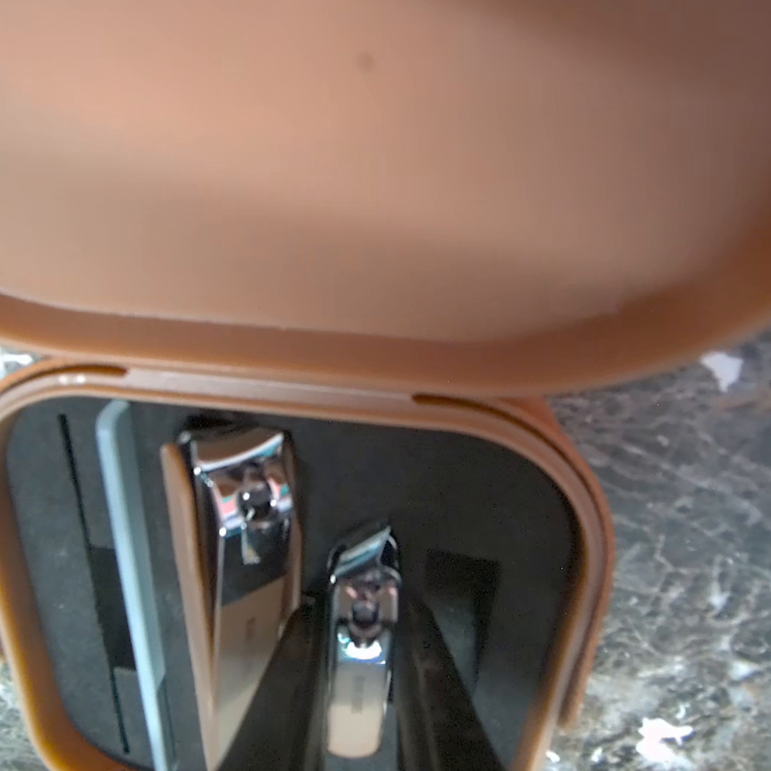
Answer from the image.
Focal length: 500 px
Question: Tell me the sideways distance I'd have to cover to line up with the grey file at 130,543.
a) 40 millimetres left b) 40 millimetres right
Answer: a) 40 millimetres left

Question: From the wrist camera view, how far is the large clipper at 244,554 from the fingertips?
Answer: 30 millimetres

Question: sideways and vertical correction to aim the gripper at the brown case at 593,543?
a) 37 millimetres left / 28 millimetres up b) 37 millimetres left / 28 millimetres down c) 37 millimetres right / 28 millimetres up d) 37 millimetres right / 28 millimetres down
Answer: c) 37 millimetres right / 28 millimetres up

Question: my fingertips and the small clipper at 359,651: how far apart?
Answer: 9 millimetres

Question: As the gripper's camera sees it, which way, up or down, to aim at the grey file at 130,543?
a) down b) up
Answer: b) up

